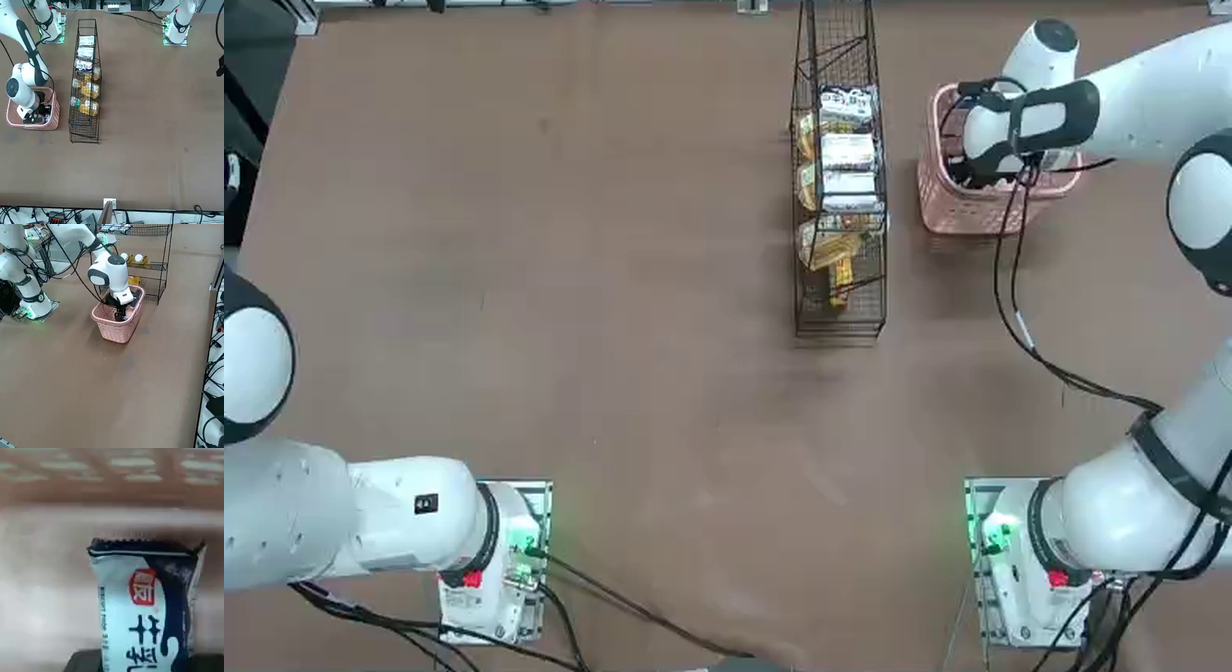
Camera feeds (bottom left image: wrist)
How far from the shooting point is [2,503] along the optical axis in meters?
0.16

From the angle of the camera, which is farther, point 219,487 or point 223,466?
point 219,487

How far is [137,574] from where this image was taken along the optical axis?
0.391 ft

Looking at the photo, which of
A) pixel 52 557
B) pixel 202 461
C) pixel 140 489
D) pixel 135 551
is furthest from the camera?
pixel 52 557

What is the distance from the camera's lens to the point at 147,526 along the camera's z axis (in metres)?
0.16

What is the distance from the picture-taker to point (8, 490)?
15.6 centimetres

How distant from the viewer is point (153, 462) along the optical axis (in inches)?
3.93

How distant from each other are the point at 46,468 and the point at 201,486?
55 mm

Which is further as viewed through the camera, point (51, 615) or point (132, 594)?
point (51, 615)

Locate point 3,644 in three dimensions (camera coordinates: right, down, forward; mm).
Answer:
(-51, 40, 181)

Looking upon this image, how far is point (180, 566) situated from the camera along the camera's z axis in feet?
0.38

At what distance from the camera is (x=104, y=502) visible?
159 millimetres

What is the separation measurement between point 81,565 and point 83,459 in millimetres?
71

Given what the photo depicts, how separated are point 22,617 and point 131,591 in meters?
0.08

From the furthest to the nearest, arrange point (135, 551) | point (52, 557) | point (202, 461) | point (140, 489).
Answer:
point (52, 557), point (140, 489), point (135, 551), point (202, 461)

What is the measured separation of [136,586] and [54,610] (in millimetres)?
66

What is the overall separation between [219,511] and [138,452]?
0.07m

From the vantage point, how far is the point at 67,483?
5.81 inches

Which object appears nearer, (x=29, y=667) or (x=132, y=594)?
(x=132, y=594)

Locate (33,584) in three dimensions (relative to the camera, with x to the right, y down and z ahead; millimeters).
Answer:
(-35, 12, 174)

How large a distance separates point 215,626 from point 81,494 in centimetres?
8.4

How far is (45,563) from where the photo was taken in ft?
0.56

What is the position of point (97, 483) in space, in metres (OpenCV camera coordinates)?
(-0.005, -0.030, 0.142)
